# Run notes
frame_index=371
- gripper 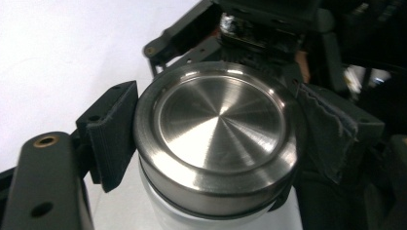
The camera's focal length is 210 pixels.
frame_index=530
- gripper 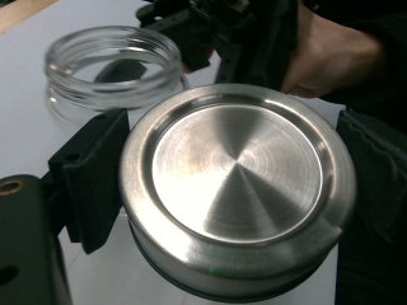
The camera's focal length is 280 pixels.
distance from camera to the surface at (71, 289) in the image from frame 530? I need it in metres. 0.205 m
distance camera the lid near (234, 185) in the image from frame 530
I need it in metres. 0.082 m
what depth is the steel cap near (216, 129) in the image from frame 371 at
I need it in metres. 0.085 m
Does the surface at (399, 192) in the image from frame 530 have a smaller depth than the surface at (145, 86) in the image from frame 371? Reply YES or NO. YES
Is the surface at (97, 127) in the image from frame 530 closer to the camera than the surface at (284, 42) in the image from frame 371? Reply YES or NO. YES
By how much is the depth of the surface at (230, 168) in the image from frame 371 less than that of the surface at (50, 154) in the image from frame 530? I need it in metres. 0.207 m
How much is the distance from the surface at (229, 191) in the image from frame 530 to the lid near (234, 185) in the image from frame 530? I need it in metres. 0.003 m
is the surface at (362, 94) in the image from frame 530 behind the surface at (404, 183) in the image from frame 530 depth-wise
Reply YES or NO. YES
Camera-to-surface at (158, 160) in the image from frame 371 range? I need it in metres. 0.076 m
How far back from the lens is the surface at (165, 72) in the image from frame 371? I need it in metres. 0.103 m
